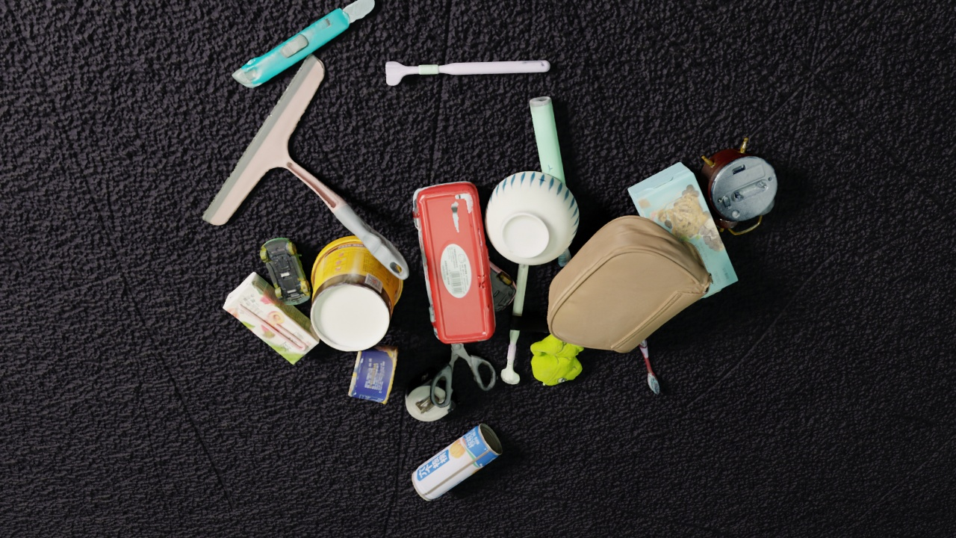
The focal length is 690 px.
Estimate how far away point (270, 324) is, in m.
0.88
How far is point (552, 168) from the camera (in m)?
0.84
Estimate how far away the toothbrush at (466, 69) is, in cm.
78.8
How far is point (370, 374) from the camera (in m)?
0.86
